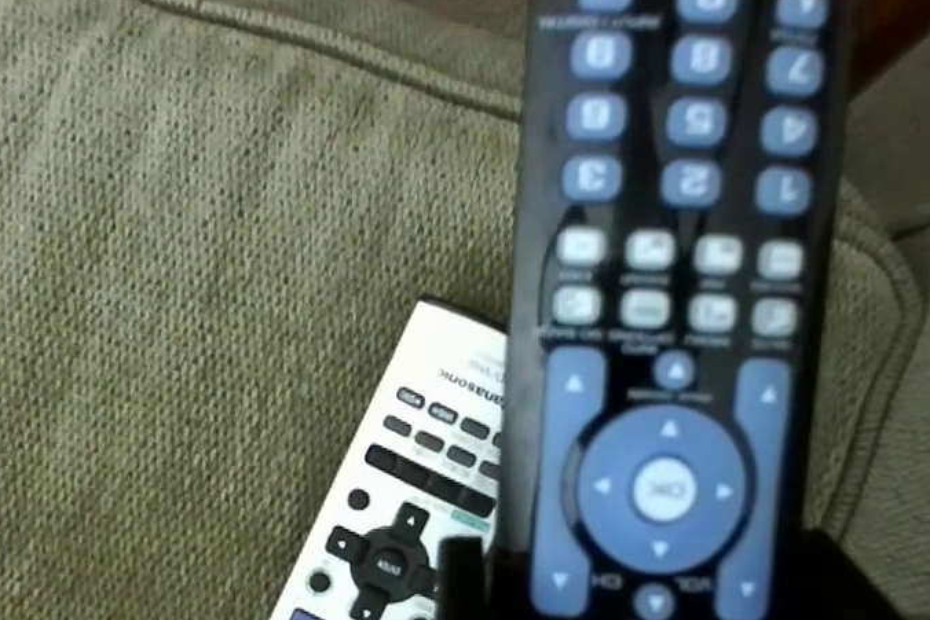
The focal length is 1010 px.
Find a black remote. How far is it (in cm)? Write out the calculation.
Pixel: (688, 54)
Edge pixels: (507, 369), (812, 389)
Size in the image = sqrt((812 - 507)**2 + (389 - 369)**2) = 306 px
True size ~ 4.5 cm
Distance = focal length * true size / size in the image = 1010 * 4.5 / 306 = 14.9 cm
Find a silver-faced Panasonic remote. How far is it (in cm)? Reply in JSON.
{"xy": [413, 487], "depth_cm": 29.5}
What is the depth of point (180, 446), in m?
0.313
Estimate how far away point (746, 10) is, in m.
0.142
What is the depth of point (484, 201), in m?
0.312
